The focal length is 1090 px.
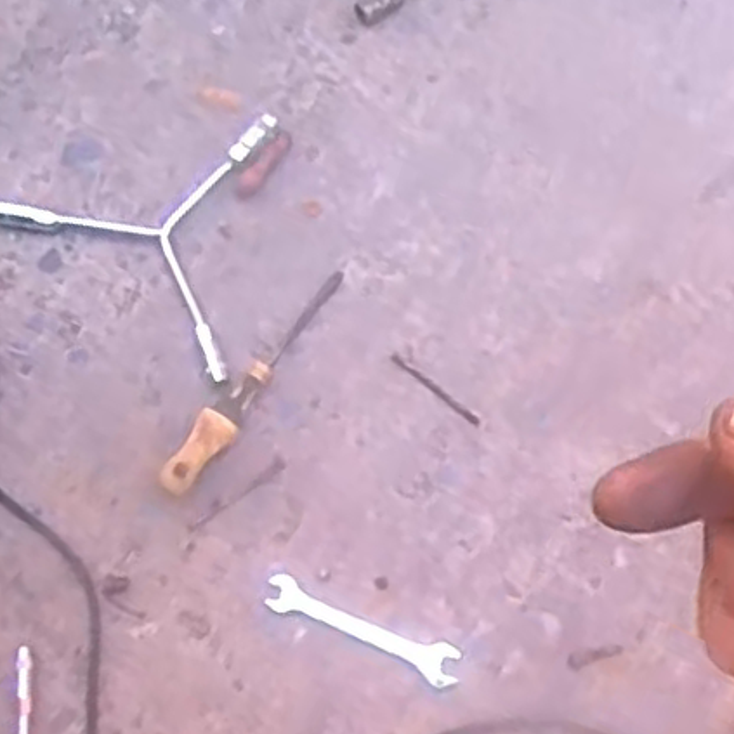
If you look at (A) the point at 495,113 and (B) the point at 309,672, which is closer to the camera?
(B) the point at 309,672

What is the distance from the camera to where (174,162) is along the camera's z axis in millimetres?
904

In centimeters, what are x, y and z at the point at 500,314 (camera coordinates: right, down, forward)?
(10.6, -4.1, 86.3)

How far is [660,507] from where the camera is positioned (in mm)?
258

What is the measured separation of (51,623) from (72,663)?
3.3 centimetres

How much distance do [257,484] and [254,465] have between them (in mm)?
15

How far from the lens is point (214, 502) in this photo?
2.610ft

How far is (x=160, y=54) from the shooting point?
3.115ft

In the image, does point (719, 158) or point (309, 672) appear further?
point (719, 158)

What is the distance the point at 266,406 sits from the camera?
822mm

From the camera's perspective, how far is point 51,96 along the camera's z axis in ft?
3.074

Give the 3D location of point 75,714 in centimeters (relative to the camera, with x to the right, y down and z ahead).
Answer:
(-20.1, 23.9, 73.8)

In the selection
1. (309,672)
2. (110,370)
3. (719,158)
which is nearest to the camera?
(309,672)

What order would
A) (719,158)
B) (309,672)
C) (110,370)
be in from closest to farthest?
(309,672) < (110,370) < (719,158)

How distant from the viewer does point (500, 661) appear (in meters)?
0.760

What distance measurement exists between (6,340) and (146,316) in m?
0.109

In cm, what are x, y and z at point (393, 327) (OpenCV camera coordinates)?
(2.0, -3.1, 85.6)

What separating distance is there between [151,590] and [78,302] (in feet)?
0.795

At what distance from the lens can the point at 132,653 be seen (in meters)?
0.751

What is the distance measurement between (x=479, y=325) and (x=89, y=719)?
0.411 meters

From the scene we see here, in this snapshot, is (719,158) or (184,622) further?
(719,158)

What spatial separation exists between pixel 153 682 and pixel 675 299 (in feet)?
1.625

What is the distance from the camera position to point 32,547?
0.776 meters
